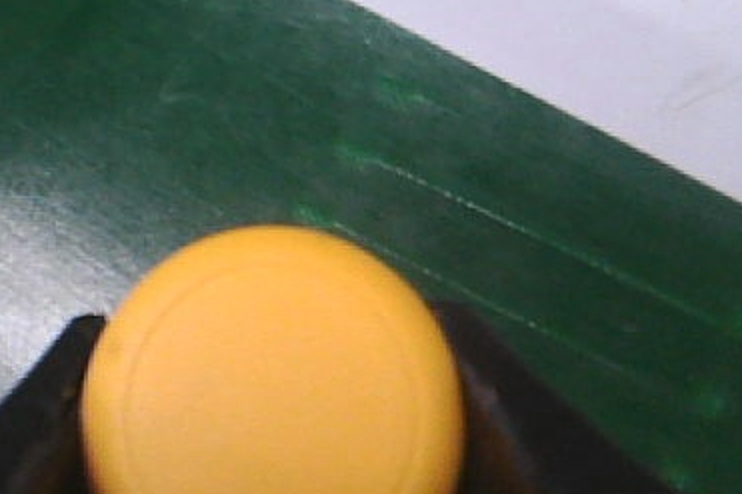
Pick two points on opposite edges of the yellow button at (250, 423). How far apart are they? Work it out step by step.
Real span ≈ 3.5 cm
Opposite edges: (85, 423), (463, 423)
Span in pixels = 463 − 85 = 378 px
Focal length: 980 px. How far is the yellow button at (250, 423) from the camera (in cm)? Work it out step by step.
Depth = focal length × real span / span in pixels = 980 × 3.5 / 378 = 9.1 cm
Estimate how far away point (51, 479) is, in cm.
8.1
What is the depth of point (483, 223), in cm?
18.2
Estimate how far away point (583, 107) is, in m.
0.27
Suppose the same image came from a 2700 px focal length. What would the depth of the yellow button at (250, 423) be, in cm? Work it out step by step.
Depth = focal length × real span / span in pixels = 2700 × 3.5 / 378 = 25.0 cm
